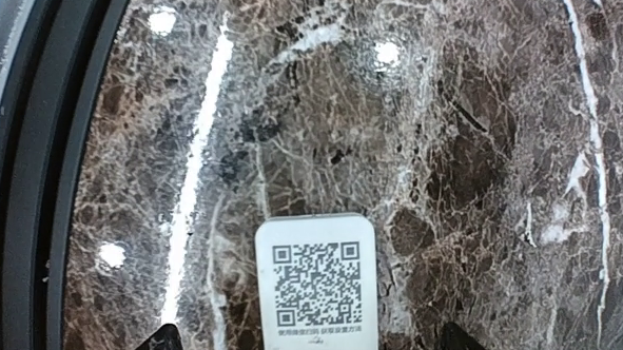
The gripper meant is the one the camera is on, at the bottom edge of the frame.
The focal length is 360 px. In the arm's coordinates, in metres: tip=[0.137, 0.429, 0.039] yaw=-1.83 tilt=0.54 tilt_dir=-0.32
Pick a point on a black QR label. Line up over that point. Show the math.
Black QR label: pixel (318, 279)
Spot straight below the gripper: (308, 338)
Offset right in the picture ≈ 0.003 m
Offset up in the picture ≈ 0.018 m
Picture right, in the arm's axes = (cos(yaw), sin(yaw)) = (cos(-1.83), sin(-1.83)) = (-0.256, -0.967)
Picture up, in the arm's axes = (-sin(yaw), cos(yaw)) = (0.967, -0.256)
Move = offset right × picture right + offset up × picture up = 0.003 × (-0.256, -0.967) + 0.018 × (0.967, -0.256) = (0.017, -0.008) m
Target = tip + move = (0.137, 0.429) + (0.017, -0.008) = (0.154, 0.421) m
Length of the move = √(0.017² + (-0.008)²) = 0.019 m
Already lined up (within 0.02 m)? 0.019 < 0.02, so yes
